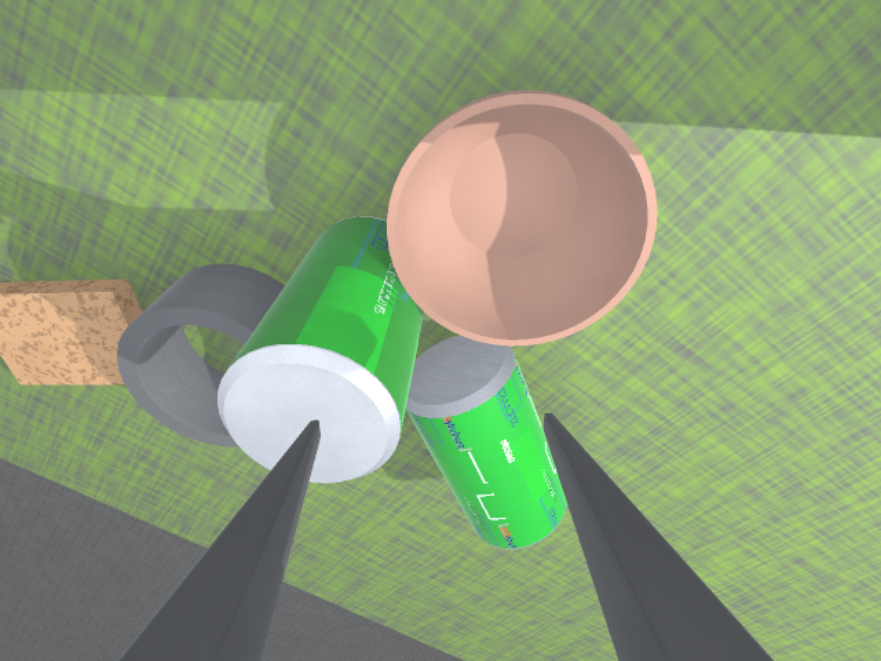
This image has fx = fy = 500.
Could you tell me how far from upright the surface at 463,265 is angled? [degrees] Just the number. 38
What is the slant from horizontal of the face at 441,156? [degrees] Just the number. 56
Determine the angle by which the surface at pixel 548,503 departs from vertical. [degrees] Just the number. 41
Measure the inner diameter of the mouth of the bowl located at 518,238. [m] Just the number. 0.100
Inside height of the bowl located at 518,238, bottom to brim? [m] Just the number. 0.046
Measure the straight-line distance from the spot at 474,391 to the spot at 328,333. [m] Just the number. 0.097
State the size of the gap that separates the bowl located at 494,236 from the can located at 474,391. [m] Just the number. 0.021
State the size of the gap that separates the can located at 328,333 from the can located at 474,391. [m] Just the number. 0.021
